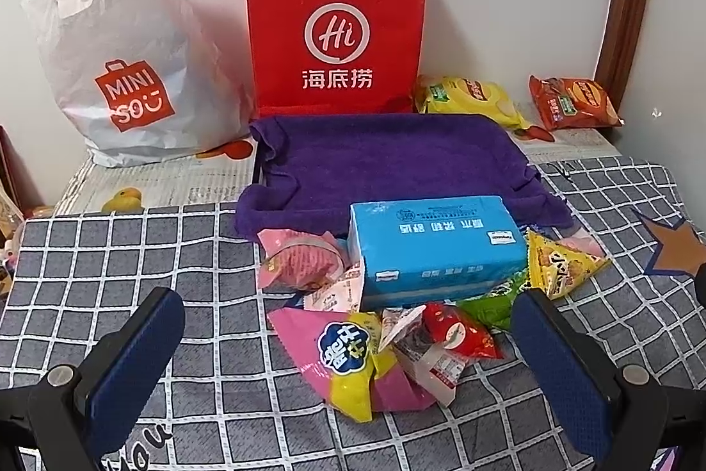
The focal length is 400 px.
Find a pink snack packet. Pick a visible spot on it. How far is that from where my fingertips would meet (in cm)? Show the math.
Where the fingertips would meet: pixel (348, 281), depth ≈ 13.1 cm
Pink snack packet: pixel (300, 261), depth ≈ 32.0 cm
Forward = object depth - fingertip depth = 32.0 - 13.1 = 18.9 cm
Right of the fingertips ≈ -4.0 cm
Down from the fingertips ≈ 3.3 cm
Straight-line distance = √(forward² + right² + down²) = √(18.9² + (-4.0)² + 3.3²) = 19.6 cm
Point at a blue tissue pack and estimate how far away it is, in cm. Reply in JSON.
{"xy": [421, 249], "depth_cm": 32.5}
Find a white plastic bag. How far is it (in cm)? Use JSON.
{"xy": [133, 70], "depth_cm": 42.0}
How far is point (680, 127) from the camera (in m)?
0.53
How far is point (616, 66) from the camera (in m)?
0.67
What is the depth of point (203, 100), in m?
0.48
